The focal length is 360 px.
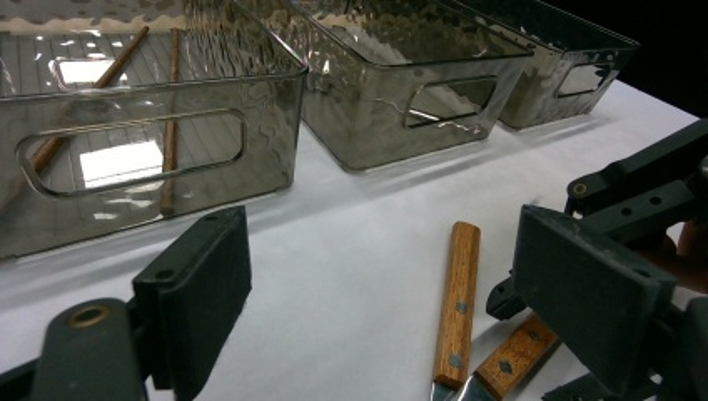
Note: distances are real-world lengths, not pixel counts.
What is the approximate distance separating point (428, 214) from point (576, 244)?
157 mm

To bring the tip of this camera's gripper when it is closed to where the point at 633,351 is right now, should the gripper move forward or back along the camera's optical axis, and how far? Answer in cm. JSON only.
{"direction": "back", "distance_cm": 5.0}

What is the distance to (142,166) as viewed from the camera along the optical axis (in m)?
0.213

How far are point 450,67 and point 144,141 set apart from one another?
198 mm

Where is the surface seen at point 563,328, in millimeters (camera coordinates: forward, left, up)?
(80, -47, -28)

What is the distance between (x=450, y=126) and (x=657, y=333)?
0.222 meters

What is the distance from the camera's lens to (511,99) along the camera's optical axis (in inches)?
12.85

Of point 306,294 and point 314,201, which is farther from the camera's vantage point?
point 314,201

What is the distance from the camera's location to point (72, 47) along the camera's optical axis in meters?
0.306

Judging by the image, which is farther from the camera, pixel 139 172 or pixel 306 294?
pixel 139 172

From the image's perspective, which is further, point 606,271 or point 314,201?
point 314,201

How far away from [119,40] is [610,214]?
399mm

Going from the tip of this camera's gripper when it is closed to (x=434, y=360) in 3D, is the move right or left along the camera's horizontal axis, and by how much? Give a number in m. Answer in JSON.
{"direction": "right", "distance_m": 0.027}

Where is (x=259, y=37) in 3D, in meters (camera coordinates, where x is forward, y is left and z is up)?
(0.214, 0.056, 0.097)

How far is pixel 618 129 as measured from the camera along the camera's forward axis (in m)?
0.388

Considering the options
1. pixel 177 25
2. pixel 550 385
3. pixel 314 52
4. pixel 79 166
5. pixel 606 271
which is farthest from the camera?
pixel 177 25

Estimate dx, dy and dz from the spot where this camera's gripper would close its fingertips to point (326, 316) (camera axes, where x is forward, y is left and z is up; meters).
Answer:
(0.054, 0.022, -0.046)

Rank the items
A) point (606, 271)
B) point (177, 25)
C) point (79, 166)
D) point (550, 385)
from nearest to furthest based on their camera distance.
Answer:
1. point (606, 271)
2. point (550, 385)
3. point (79, 166)
4. point (177, 25)

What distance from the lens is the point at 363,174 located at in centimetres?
24.9

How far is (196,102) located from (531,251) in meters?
0.139

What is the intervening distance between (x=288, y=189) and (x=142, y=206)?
0.263 ft

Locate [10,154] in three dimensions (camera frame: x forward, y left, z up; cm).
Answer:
(13.0, 12.4, 1.7)

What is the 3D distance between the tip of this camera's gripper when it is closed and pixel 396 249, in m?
0.095

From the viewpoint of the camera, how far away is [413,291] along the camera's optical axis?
18.6 centimetres

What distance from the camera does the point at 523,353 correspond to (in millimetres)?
151

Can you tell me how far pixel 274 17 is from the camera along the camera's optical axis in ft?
0.902

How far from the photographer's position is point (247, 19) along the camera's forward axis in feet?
0.728
